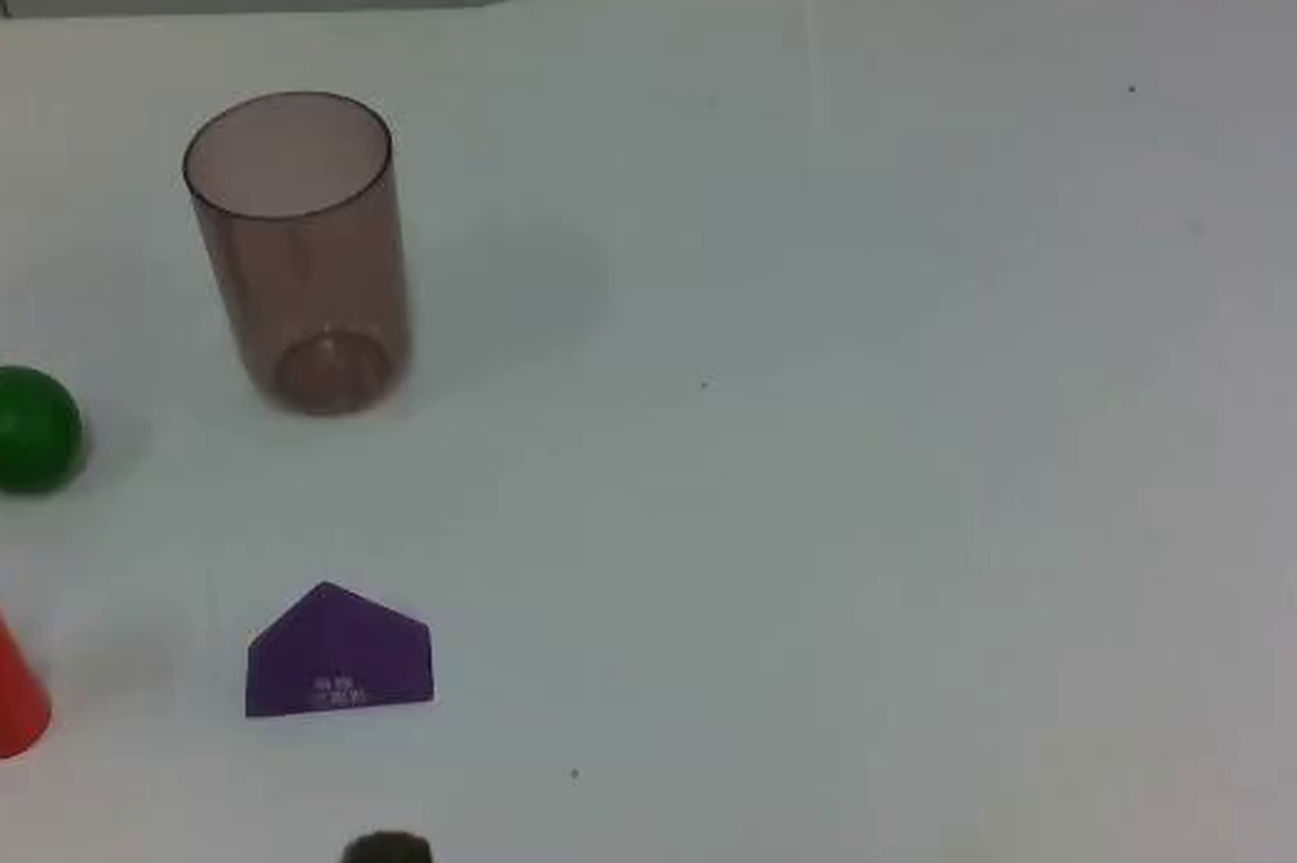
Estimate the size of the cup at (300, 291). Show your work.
True span ≈ 11.1 cm
Edge pixels: (282, 92), (312, 413)
Span in pixels = √((312 - 282)² + (413 - 92)²) = 322 px
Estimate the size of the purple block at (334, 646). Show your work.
True span ≈ 5.7 cm
Edge pixels: (249, 654), (426, 638)
Span in pixels = √((426 - 249)² + (654 - 638)²) = 178 px
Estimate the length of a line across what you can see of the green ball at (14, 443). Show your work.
True span ≈ 4.3 cm
Edge pixels: (14, 368), (14, 492)
Span in pixels = 492 - 368 = 124 px
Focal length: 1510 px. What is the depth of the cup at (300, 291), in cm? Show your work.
Depth = focal length · true span / span in pixels = 1510 · 11.1 / 322 = 52.1 cm
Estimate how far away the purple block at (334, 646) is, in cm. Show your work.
Depth = focal length · true span / span in pixels = 1510 · 5.7 / 178 = 48.4 cm
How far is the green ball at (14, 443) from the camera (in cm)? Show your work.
Depth = focal length · true span / span in pixels = 1510 · 4.3 / 124 = 52.4 cm
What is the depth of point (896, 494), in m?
0.516
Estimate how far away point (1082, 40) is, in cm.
69.0
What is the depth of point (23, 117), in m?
0.699
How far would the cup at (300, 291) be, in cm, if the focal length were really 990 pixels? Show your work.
Depth = focal length · true span / span in pixels = 990 · 11.1 / 322 = 34.1 cm
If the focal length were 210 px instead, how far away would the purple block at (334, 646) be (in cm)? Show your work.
Depth = focal length · true span / span in pixels = 210 · 5.7 / 178 = 6.7 cm
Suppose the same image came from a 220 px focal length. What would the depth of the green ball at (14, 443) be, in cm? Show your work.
Depth = focal length · true span / span in pixels = 220 · 4.3 / 124 = 7.6 cm
